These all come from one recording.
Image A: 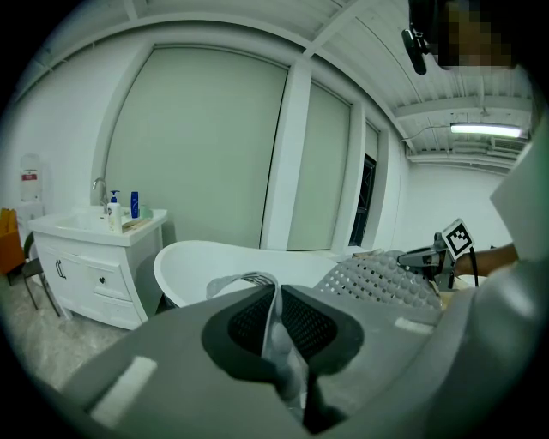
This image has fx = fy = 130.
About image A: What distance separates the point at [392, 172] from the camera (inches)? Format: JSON {"result_in": 66}
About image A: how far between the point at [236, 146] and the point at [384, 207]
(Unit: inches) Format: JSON {"result_in": 90}
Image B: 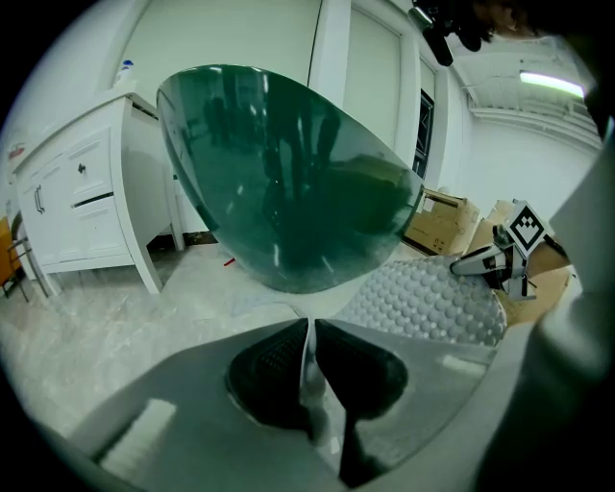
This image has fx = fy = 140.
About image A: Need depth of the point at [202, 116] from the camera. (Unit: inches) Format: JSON {"result_in": 31}
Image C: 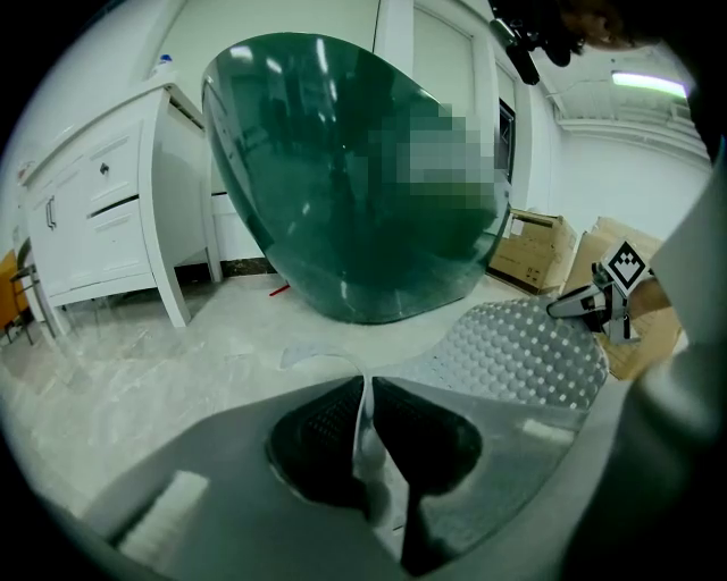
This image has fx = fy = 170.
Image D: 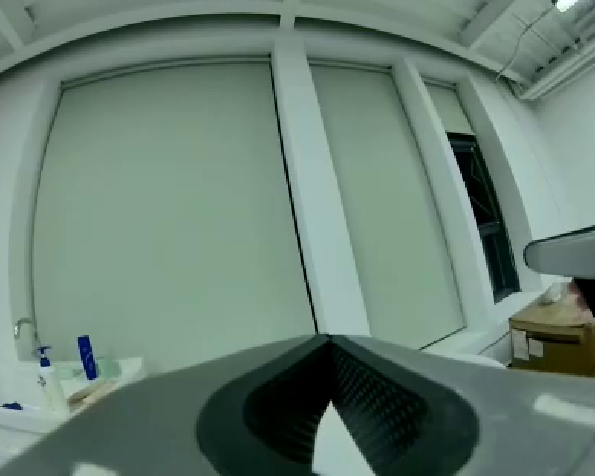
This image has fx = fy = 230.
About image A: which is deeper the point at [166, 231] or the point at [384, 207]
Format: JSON {"result": "point at [384, 207]"}
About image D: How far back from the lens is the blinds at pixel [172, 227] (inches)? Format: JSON {"result_in": 42}
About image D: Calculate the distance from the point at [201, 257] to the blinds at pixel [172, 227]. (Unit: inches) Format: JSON {"result_in": 8}
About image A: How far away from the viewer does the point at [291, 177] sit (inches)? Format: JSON {"result_in": 42}
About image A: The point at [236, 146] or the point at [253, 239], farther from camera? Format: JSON {"result": "point at [253, 239]"}
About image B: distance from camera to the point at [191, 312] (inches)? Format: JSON {"result_in": 16}
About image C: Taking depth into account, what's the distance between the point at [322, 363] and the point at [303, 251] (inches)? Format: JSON {"result_in": 10}
